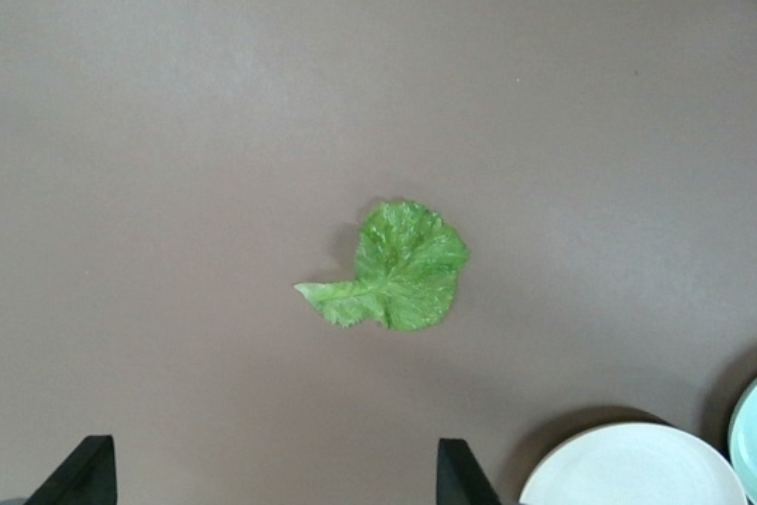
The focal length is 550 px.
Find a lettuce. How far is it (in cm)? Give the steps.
Location: (398, 270)
Edge pixels: (344, 326), (447, 223)
Span in the image = √((447 − 344)² + (326 − 223)²) = 146 px
Real span ≈ 14.7 cm
Distance = focal length × real span ÷ span in the image = 550 × 14.7 ÷ 146 = 55.4 cm
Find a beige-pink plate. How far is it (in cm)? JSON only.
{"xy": [637, 497], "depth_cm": 56.2}
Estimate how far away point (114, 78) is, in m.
0.54
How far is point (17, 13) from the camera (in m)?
0.54
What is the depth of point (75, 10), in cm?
53.1
